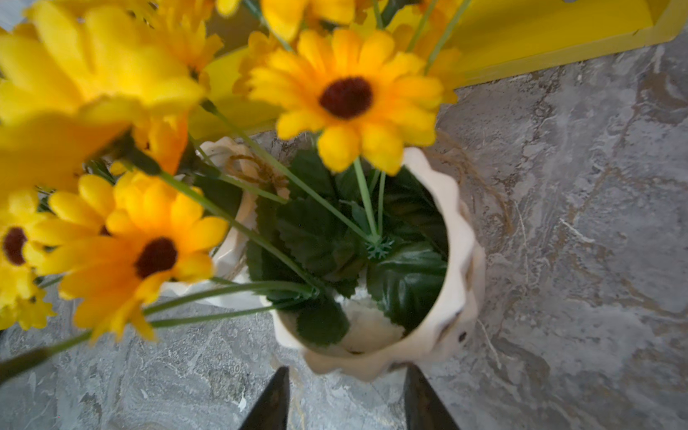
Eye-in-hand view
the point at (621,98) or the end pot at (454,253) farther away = point at (621,98)
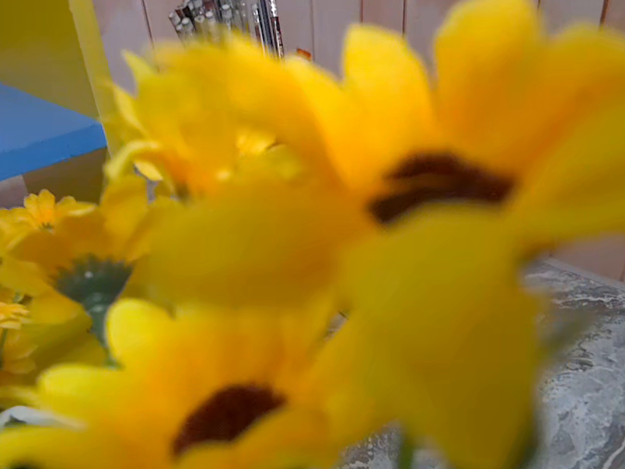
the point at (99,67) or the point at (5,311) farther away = point at (99,67)
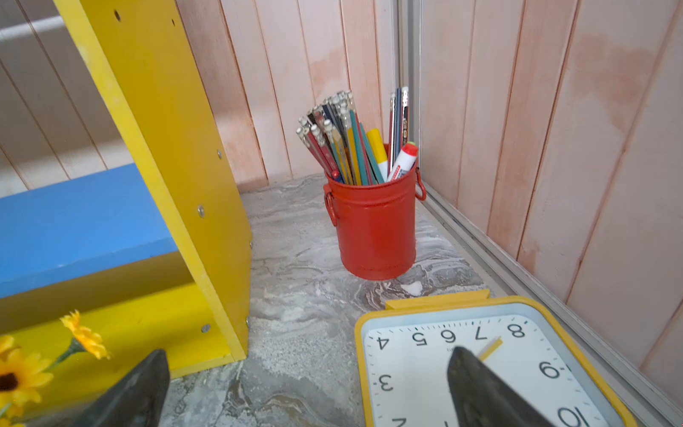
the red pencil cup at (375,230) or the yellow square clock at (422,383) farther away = red pencil cup
